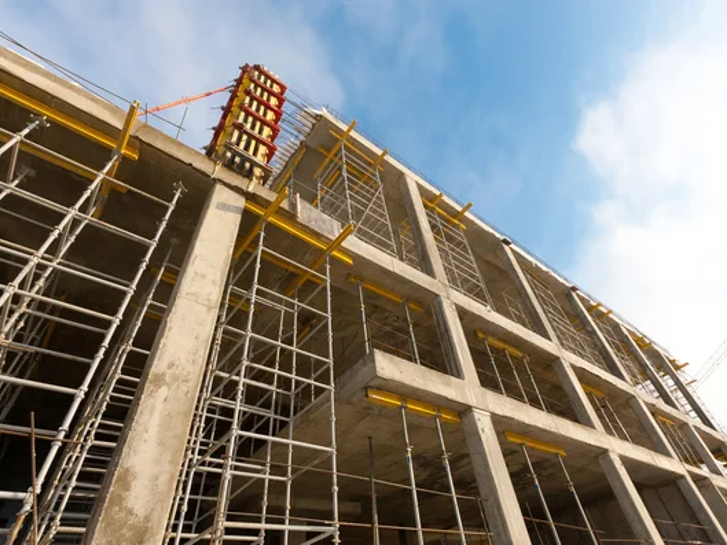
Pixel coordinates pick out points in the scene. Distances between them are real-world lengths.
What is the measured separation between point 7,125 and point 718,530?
57.4 feet

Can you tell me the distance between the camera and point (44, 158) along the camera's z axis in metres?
5.66

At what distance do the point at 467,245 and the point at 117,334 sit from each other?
10911mm

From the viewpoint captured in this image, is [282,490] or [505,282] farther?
[505,282]

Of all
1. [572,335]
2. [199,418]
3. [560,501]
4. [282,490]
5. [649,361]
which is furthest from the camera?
[649,361]

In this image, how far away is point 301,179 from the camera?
13.3 meters

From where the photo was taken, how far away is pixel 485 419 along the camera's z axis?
22.7ft

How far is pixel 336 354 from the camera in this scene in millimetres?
10728

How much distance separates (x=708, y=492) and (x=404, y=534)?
9.66 m

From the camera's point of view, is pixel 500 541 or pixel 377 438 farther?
pixel 377 438

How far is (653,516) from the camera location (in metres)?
11.6

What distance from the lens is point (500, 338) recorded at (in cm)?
1028

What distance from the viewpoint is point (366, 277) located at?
8.51 m

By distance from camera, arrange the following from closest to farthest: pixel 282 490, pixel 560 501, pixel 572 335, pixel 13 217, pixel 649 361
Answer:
pixel 13 217 → pixel 282 490 → pixel 560 501 → pixel 572 335 → pixel 649 361

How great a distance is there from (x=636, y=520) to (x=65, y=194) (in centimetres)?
1264

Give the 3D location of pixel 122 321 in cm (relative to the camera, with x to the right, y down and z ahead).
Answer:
(-499, 103, 841)

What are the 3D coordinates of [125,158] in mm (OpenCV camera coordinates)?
(-3471, -1674, 5919)

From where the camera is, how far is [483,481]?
244 inches

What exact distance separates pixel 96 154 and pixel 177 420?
4345mm

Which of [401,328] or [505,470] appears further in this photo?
[401,328]

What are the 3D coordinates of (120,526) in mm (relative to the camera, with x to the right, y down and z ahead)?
(-1921, 2014, 3205)

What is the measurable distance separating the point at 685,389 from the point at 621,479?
14889 millimetres

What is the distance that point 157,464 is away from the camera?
142 inches
